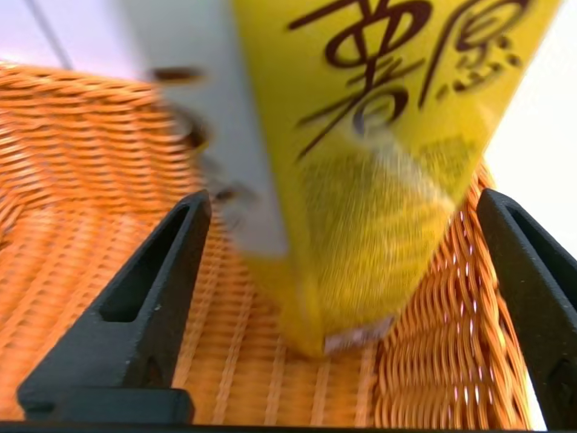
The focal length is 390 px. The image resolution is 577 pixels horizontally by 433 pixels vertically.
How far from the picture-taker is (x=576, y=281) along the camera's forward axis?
0.274 ft

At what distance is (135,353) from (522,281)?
8.8 centimetres

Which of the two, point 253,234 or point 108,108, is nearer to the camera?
point 253,234

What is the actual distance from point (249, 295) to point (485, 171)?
14.2 cm

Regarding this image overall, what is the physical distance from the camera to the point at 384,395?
0.193 meters

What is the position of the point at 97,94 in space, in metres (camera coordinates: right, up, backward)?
(-0.095, 0.061, -0.199)

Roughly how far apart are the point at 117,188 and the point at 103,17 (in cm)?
9.8

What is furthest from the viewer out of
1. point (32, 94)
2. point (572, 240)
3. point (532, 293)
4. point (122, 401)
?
point (572, 240)

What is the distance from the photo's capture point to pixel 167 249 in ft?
0.331

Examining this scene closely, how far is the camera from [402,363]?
0.189 metres

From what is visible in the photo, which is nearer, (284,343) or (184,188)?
(284,343)

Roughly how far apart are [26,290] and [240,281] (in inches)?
4.66

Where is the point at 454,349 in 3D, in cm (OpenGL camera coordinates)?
(6.8, -5.4, -15.6)

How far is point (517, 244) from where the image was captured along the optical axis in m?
0.095

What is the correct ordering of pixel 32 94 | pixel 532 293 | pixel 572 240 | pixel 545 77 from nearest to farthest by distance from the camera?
pixel 532 293
pixel 545 77
pixel 32 94
pixel 572 240

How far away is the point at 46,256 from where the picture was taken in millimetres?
236

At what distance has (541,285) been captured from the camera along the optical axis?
0.084 m

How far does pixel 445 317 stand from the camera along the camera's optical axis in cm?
16.7

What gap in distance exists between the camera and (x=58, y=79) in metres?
0.202

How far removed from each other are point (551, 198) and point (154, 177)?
247 mm

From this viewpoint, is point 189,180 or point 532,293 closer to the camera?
point 532,293

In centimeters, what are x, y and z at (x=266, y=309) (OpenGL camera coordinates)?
(-1.2, -5.3, -22.4)
